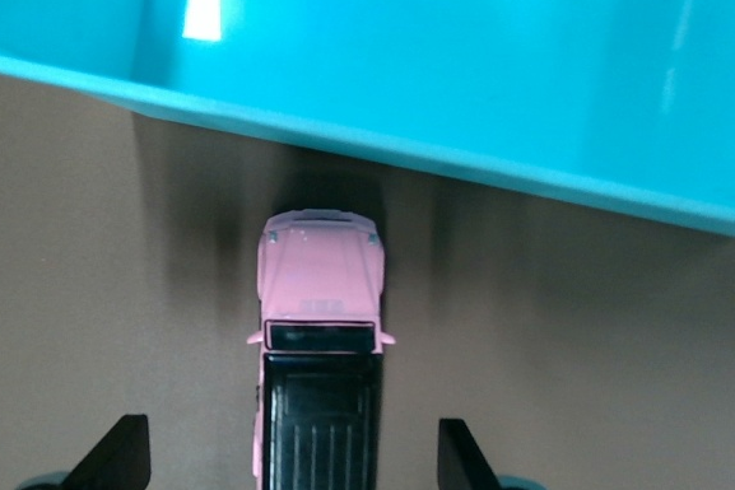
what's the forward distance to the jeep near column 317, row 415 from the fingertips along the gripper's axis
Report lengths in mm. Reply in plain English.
Looking down the gripper's axis, the fingertips are behind the jeep near column 317, row 415 by 11mm.

